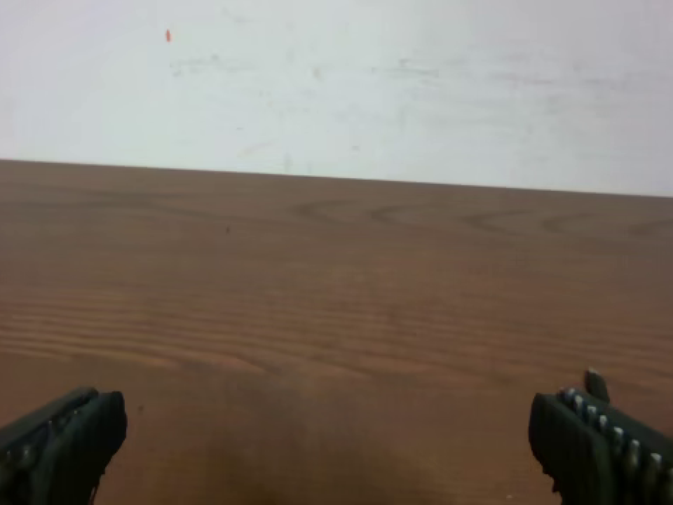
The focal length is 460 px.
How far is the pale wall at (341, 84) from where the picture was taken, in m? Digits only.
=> 0.546
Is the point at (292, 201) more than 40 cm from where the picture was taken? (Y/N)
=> Y
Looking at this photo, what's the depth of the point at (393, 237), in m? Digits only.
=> 0.487
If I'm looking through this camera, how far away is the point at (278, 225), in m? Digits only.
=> 0.497
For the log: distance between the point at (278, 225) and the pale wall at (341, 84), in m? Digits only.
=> 0.191
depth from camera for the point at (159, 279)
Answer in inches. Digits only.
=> 15.8
